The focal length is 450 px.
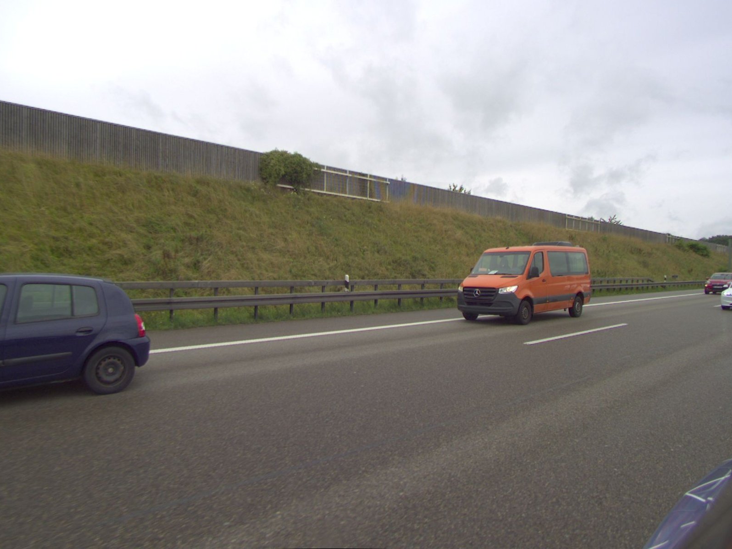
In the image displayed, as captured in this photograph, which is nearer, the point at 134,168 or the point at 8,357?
the point at 8,357

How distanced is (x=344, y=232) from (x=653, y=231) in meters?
72.5

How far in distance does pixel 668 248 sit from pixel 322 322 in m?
76.5

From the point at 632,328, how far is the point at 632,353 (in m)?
4.00

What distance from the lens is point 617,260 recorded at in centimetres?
5033

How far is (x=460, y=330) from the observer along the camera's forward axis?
11.7 metres

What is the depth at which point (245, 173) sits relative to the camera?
26.8 m

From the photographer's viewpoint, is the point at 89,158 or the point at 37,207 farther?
the point at 89,158

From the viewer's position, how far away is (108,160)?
20546mm

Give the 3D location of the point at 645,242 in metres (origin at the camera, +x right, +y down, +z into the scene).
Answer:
(41.62, -4.63, 70.86)

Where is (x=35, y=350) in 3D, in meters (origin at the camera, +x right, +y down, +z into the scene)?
(-3.59, 0.80, 4.71)

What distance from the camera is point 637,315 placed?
52.2ft

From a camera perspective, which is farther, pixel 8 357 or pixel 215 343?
pixel 215 343

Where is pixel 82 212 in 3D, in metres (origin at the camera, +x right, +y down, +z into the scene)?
(-11.35, -2.38, 17.40)

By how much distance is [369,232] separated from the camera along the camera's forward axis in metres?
27.9

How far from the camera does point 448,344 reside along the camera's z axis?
9.32 m

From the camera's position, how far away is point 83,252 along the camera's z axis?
610 inches

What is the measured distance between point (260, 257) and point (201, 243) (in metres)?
2.62

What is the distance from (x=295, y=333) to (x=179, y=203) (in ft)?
44.6

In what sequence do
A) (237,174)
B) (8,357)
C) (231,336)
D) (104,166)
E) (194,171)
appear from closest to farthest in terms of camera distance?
(8,357) → (231,336) → (104,166) → (194,171) → (237,174)

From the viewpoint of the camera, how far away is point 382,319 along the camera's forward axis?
14.0m

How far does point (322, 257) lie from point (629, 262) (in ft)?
142

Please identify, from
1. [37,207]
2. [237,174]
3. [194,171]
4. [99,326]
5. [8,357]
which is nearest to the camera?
[8,357]
